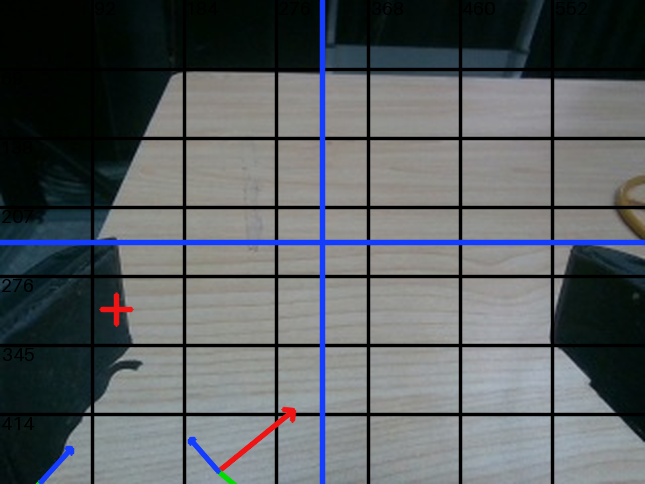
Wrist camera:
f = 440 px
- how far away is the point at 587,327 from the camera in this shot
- 3.4 in.
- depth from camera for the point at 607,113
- 18.0 in.
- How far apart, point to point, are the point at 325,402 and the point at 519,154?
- 11.0 in.
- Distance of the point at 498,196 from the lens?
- 11.5 in.
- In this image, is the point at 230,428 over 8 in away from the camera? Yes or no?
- No.
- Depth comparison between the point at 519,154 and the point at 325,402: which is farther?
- The point at 519,154.
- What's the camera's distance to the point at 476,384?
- 6.6 in.
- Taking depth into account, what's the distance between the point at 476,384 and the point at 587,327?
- 3.6 in.
